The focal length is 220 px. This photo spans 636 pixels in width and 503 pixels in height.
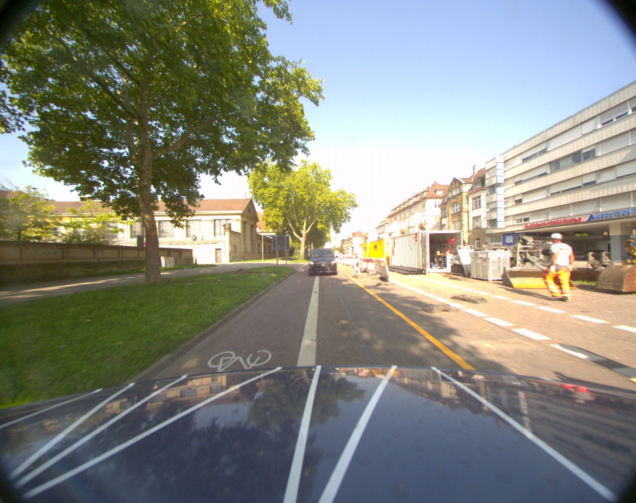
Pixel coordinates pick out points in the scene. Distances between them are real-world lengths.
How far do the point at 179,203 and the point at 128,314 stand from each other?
8.25m

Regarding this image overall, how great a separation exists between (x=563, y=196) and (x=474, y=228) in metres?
15.2

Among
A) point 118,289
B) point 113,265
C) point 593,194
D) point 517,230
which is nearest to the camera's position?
point 118,289

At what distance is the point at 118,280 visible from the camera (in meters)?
11.7

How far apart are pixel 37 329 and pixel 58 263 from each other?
9805 millimetres

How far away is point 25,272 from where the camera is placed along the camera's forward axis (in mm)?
9398

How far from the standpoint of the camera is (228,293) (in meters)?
8.12

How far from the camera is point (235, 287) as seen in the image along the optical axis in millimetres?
9583

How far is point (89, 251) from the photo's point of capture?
40.0 feet

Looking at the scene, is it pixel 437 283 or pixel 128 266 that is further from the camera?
pixel 128 266

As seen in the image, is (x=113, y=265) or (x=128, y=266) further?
(x=128, y=266)

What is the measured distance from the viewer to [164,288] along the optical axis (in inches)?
349

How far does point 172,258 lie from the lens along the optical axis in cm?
1825

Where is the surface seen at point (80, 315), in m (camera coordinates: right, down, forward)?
(-5.34, 1.38, 5.00)

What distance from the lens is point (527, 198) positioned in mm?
30273

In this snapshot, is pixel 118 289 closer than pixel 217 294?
No

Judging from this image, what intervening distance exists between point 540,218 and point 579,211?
4.30 metres

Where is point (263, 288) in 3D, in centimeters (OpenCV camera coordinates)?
(-239, 146, 954)

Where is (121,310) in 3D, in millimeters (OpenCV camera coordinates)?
(-5006, 1416, 5645)

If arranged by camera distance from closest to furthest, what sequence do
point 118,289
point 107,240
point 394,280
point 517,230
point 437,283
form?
1. point 118,289
2. point 437,283
3. point 394,280
4. point 107,240
5. point 517,230

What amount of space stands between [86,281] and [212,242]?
2060 cm

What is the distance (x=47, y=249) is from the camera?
33.5 feet

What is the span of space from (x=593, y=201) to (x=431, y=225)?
113 ft
